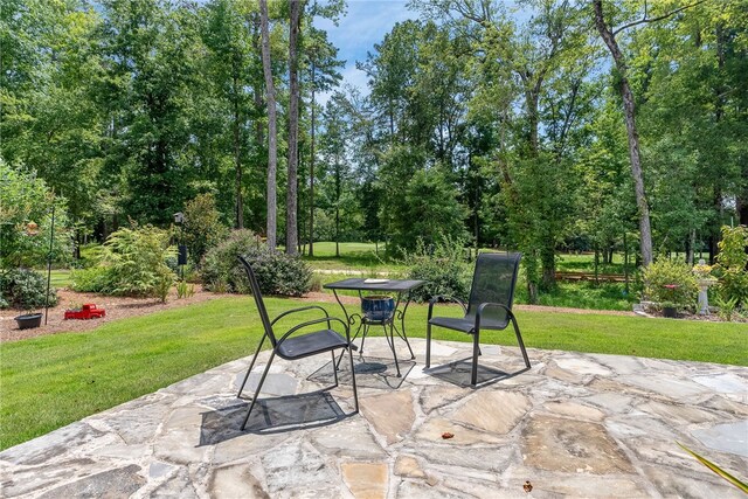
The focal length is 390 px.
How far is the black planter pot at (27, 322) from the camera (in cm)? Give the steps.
Opposite edges: (15, 320), (42, 316)
True span ≈ 40.7 cm
Apparent span = √((42 - 15)² + (320 - 316)²) = 27 px
Depth = focal length · true span / apparent span = 390 · 40.7 / 27 = 587.9 cm
